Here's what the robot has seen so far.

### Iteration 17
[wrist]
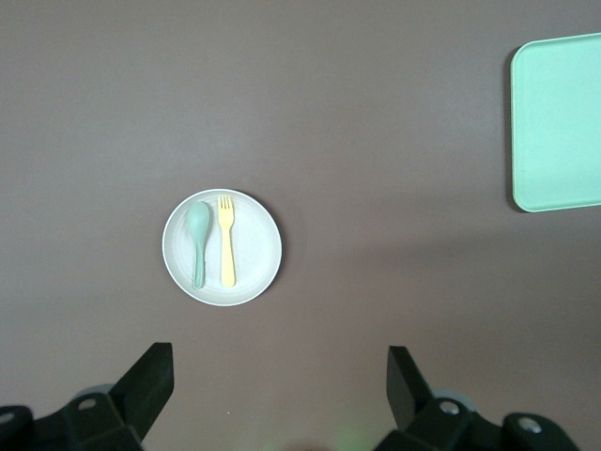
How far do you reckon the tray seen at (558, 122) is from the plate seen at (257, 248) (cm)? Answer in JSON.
{"value_cm": 53.0}

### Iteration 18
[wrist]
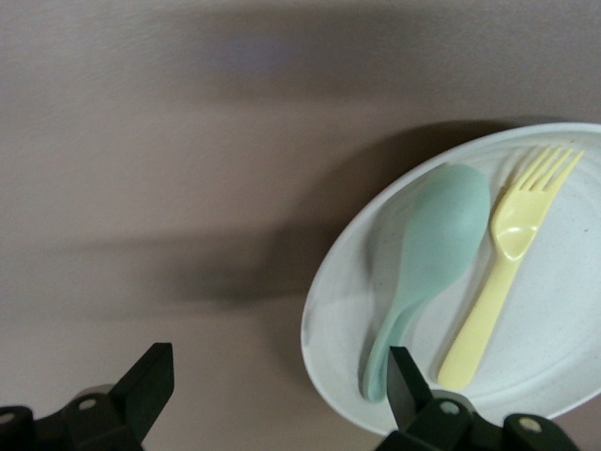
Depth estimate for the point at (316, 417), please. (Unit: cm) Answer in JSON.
{"value_cm": 24.6}
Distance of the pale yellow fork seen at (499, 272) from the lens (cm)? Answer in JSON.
{"value_cm": 19.0}
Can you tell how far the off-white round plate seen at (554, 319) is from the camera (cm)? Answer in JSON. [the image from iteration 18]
{"value_cm": 21.8}

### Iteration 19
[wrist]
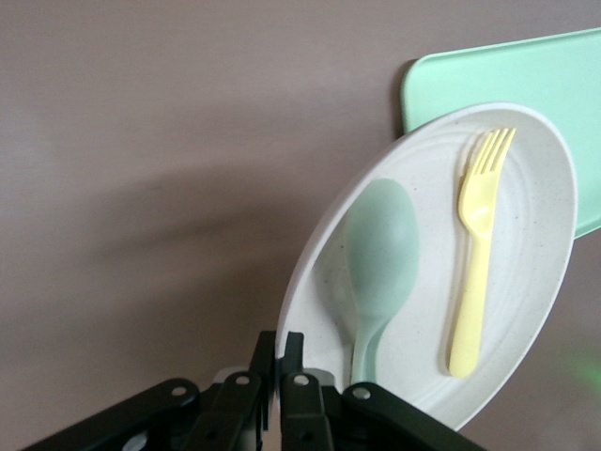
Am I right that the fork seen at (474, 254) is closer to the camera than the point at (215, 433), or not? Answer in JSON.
{"value": false}
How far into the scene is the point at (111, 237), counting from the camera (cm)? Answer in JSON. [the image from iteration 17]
{"value_cm": 62.5}
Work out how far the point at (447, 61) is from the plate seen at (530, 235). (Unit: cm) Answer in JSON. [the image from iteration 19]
{"value_cm": 22.4}

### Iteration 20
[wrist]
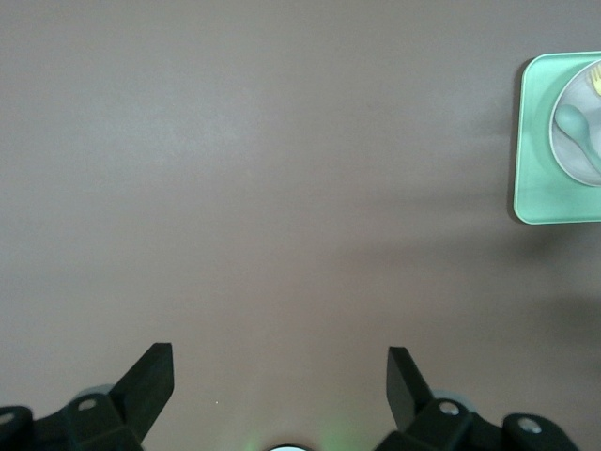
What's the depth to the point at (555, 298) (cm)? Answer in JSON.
{"value_cm": 63.7}

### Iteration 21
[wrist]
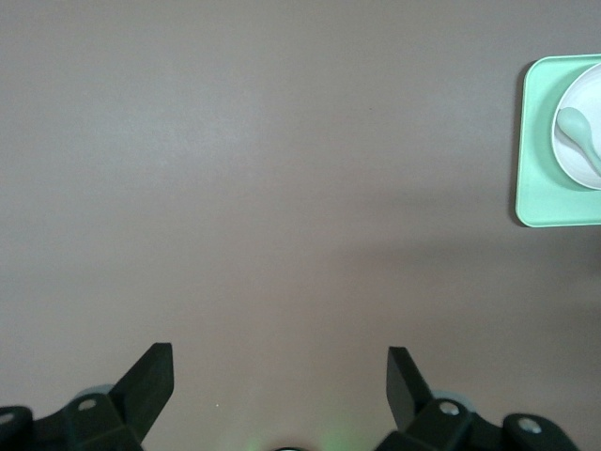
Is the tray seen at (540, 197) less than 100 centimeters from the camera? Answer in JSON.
{"value": true}
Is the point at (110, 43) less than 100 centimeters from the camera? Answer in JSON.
{"value": true}
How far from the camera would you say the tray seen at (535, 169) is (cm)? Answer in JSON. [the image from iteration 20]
{"value_cm": 59.2}
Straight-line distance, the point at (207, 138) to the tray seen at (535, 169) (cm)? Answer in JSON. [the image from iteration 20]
{"value_cm": 53.9}
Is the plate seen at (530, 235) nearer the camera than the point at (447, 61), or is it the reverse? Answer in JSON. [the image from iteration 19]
{"value": "plate seen at (530, 235)"}
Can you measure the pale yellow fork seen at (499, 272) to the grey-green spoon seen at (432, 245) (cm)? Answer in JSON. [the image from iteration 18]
{"value_cm": 5.5}
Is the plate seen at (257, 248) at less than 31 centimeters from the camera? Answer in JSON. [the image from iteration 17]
{"value": false}
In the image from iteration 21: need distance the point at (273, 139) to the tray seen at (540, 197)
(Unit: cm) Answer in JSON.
{"value_cm": 45.0}
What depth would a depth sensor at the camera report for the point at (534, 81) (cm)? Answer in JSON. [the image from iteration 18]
{"value_cm": 15.4}
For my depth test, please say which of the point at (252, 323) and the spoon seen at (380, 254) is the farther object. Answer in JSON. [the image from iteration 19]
{"value": "point at (252, 323)"}
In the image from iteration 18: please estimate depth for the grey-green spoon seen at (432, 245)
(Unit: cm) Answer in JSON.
{"value_cm": 16.2}
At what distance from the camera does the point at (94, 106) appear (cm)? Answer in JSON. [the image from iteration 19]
{"value_cm": 25.6}
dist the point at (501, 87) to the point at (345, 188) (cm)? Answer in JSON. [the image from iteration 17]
{"value_cm": 29.5}
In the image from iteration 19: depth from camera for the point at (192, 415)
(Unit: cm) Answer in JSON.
{"value_cm": 10.8}
